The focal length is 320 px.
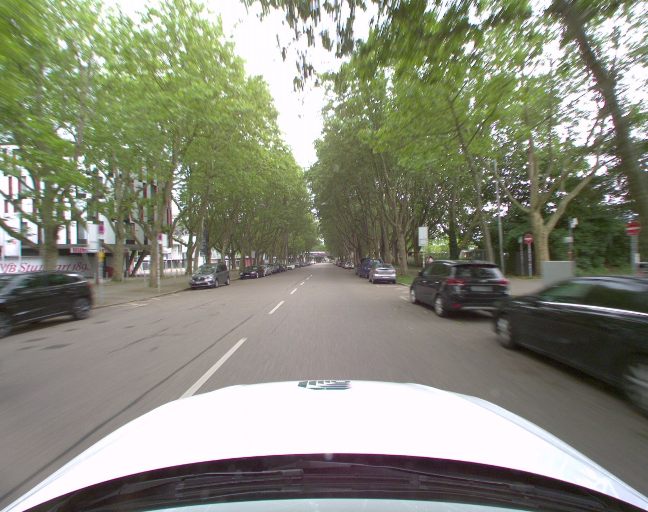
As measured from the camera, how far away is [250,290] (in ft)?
60.9

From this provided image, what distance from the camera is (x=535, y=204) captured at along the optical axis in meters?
20.9

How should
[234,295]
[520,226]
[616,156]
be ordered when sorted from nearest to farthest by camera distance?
[616,156]
[234,295]
[520,226]

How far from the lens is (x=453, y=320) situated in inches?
335

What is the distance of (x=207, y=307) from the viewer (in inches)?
459

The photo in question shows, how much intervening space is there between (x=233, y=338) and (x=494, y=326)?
204 inches

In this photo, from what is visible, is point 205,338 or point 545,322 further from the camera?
point 205,338

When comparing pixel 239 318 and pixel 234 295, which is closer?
pixel 239 318

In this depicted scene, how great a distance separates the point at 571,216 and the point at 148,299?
88.4 ft

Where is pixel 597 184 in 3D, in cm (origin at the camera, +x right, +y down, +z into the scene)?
(1851, -478, 2205)

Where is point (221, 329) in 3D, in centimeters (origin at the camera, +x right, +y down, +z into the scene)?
(-237, 167, 730)

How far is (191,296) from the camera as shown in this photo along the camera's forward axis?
16.2 metres

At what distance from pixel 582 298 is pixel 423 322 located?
403 cm

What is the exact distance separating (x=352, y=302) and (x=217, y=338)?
6411 millimetres

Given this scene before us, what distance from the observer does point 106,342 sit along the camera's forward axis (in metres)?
6.48

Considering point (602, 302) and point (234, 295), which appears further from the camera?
point (234, 295)

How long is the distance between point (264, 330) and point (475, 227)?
3348cm

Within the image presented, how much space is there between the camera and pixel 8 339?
12.1 ft

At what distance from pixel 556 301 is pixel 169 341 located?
6.82 m

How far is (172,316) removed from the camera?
382 inches

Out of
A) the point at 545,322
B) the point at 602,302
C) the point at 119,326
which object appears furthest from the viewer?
the point at 119,326

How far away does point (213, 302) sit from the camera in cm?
1296

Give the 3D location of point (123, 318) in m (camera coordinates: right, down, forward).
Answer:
(-6.20, 1.89, 9.77)
